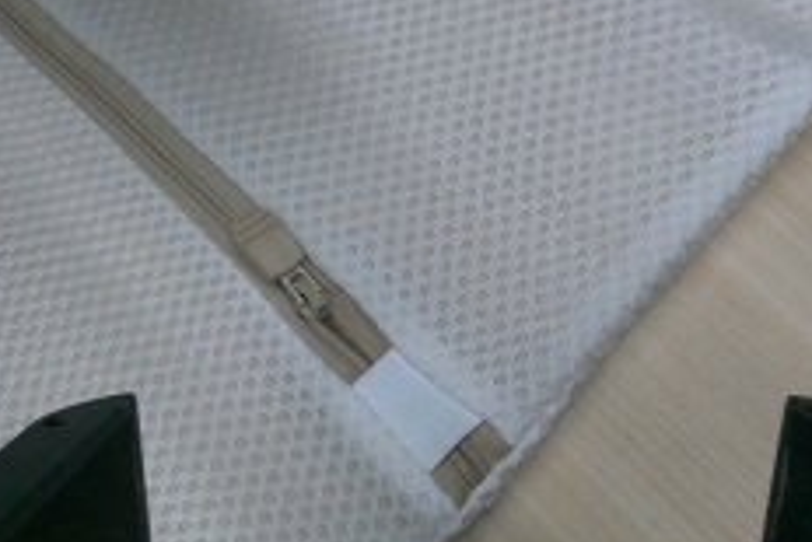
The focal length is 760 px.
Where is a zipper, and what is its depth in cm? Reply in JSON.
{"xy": [239, 225], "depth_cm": 17.5}
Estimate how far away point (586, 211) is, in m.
0.169
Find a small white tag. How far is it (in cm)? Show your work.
Pixel: (421, 410)
Edges: (375, 367), (454, 447)
Apparent span = √((454 − 375)² + (447 − 367)²) = 112 px
Physical span ≈ 2.4 cm
Distance from the camera = focal length × physical span / apparent span = 760 × 2.4 / 112 = 16.3 cm
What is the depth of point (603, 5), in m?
0.180
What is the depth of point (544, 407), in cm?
16.0
